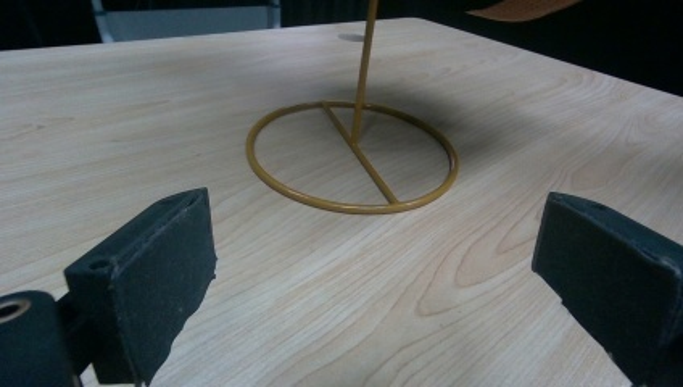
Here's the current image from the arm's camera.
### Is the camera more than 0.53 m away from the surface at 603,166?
no

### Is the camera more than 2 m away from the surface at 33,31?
no

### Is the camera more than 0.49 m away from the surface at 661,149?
no

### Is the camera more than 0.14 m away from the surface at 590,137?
yes

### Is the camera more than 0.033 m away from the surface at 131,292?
yes

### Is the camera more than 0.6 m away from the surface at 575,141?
no

